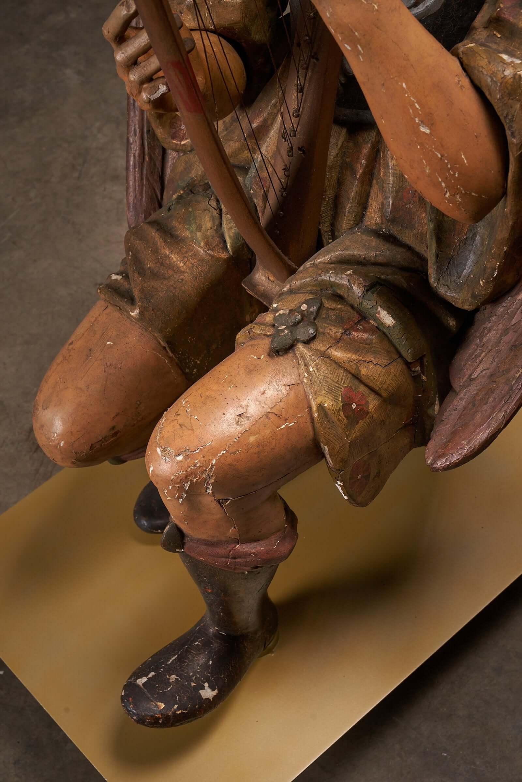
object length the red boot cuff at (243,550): 0.4 feet
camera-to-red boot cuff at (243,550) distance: 4.6 feet
